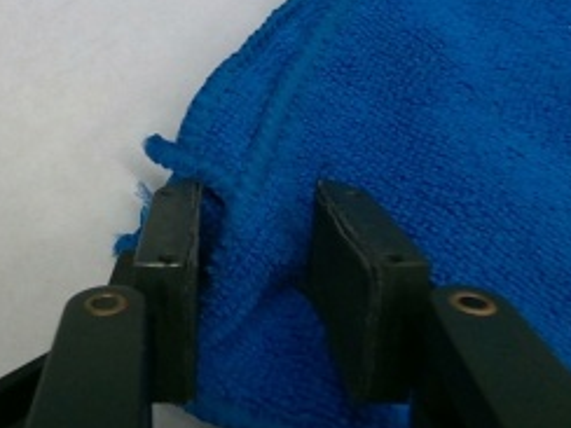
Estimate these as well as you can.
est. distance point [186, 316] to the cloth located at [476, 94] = 3 inches
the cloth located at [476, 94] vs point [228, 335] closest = Point [228, 335]
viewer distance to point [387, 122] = 4 inches
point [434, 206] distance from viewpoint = 4 inches
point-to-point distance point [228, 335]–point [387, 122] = 2 inches
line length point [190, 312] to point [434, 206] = 2 inches
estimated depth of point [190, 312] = 3 inches
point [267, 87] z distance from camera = 4 inches
